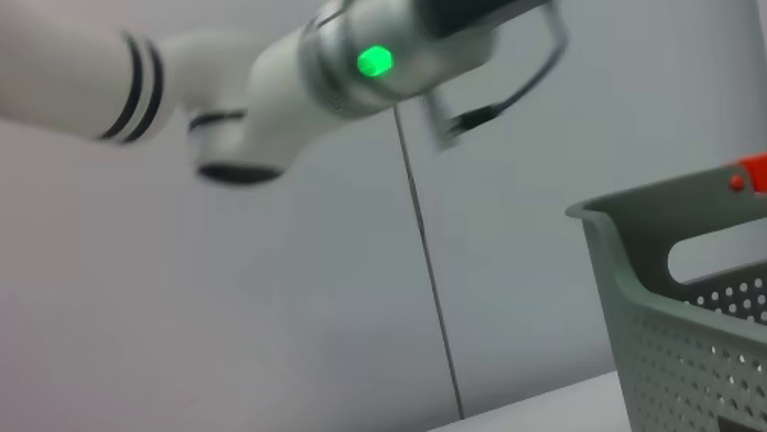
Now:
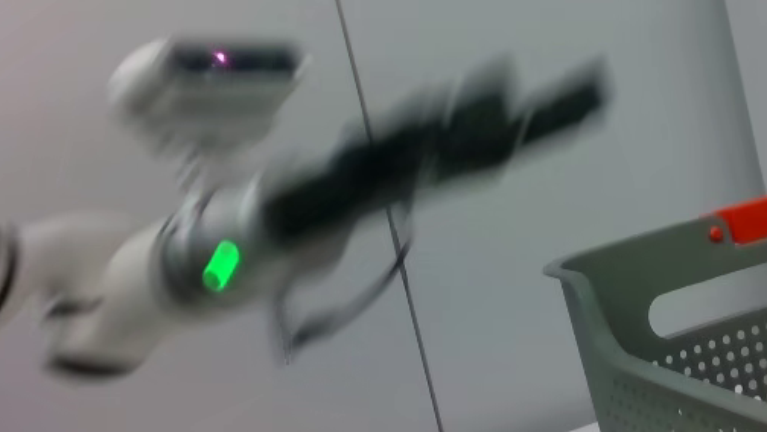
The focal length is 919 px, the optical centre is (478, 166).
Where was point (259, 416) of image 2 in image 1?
[277, 356]
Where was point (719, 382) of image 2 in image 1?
[735, 329]
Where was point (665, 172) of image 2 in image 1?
[684, 128]
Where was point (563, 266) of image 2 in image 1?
[586, 208]
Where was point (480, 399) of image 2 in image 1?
[493, 347]
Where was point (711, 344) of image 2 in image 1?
[728, 291]
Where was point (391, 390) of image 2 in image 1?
[407, 335]
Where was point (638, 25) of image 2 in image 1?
out of view
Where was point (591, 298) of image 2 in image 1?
[614, 238]
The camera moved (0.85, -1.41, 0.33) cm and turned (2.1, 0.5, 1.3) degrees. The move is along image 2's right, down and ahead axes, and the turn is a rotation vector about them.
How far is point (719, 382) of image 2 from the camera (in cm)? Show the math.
Match in image 1: (735, 329)
Lens distortion: small
Corrected for the turn = (735, 329) rotated by (-2.1, -0.5, -1.3) degrees = (732, 358)
Parallax in y = 358 - 382 = -24 px
Pixels from centre = 358 - 166 = 192 px
Depth = (focal length * move down - pixels from centre * move ahead) / parallax = (919 * (-1.41) - 192 * 0.33) / (-24) = (-1295.79 - 63.36) / (-24) = -1359.15 / (-24) = 56.6 cm
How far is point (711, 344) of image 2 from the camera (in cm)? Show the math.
Match in image 1: (728, 291)
Lens distortion: small
Corrected for the turn = (728, 291) rotated by (-2.1, -0.5, -1.3) degrees = (724, 320)
Parallax in y = 320 - 344 = -24 px
Pixels from centre = 320 - 166 = 154 px
Depth = (focal length * move down - pixels from centre * move ahead) / parallax = (919 * (-1.41) - 154 * 0.33) / (-24) = (-1295.79 - 50.82) / (-24) = -1346.61 / (-24) = 56.1 cm
